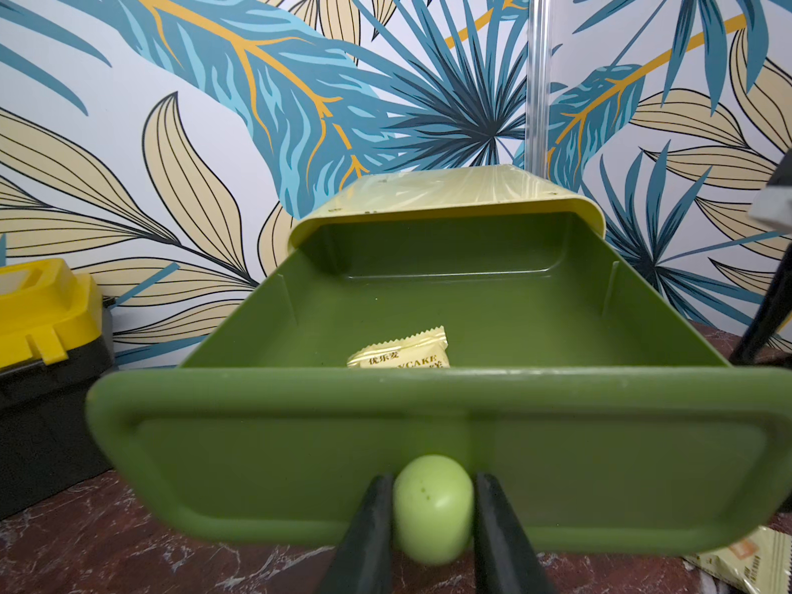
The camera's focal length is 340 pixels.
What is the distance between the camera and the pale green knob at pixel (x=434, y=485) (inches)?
Approx. 3.2 in
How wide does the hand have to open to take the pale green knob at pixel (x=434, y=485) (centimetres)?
Approx. 1.9 cm
